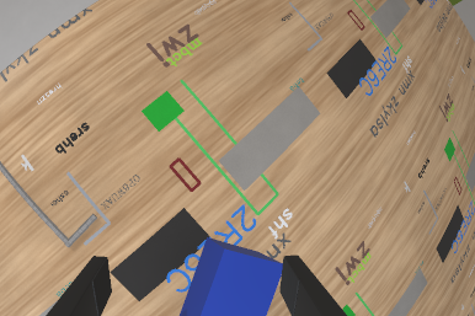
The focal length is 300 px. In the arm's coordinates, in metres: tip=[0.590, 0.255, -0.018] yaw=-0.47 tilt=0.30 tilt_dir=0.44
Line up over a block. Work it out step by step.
Block: at (228, 300)
Going straight down, the gripper lands at: (180, 254)
Offset right in the image ~ 0.018 m
Offset up in the image ~ -0.017 m
Image right, in the arm's axes = (cos(yaw), sin(yaw)) = (cos(-0.47), sin(-0.47)) = (0.892, -0.453)
Image up, in the arm's axes = (-sin(yaw), cos(yaw)) = (0.453, 0.892)
Move = offset right * image right + offset up * image up = 0.018 * (0.892, -0.453) + (-0.017) * (0.453, 0.892) = (0.008, -0.023) m
Target = tip + move = (0.590, 0.255) + (0.008, -0.023) = (0.598, 0.232) m
Distance to move = sqrt(0.008**2 + (-0.023)**2) = 0.024 m
Already lined up (within 0.02 m)? 0.024 >= 0.02, so no
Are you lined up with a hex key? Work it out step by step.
Hex key: at (42, 214)
Going straight down, the gripper lands at: (180, 254)
Offset right in the image ~ -0.080 m
Offset up in the image ~ 0.023 m
Image right, in the arm's axes = (cos(yaw), sin(yaw)) = (cos(-0.47), sin(-0.47)) = (0.892, -0.453)
Image up, in the arm's axes = (-sin(yaw), cos(yaw)) = (0.453, 0.892)
Move = offset right * image right + offset up * image up = -0.080 * (0.892, -0.453) + 0.023 * (0.453, 0.892) = (-0.061, 0.057) m
Target = tip + move = (0.590, 0.255) + (-0.061, 0.057) = (0.529, 0.312) m
Distance to move = sqrt((-0.061)**2 + 0.057**2) = 0.083 m
Lined up (within 0.02 m)? 0.083 >= 0.02, so no
